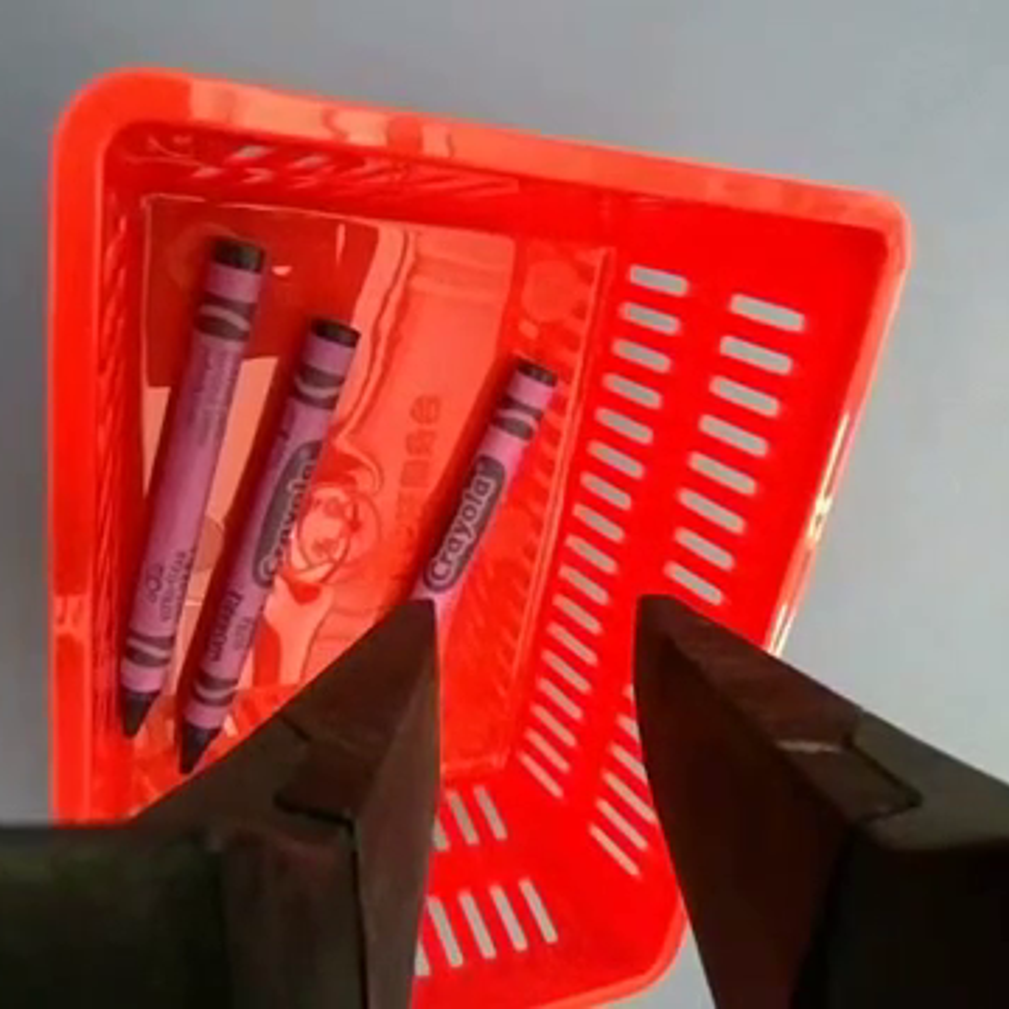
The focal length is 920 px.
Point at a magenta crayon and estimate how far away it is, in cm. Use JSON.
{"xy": [236, 262], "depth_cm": 14.1}
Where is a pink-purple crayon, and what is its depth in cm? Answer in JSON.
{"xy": [329, 346], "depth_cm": 15.1}
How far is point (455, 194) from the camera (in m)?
0.126
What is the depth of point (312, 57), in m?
0.141
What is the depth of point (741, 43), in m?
0.170
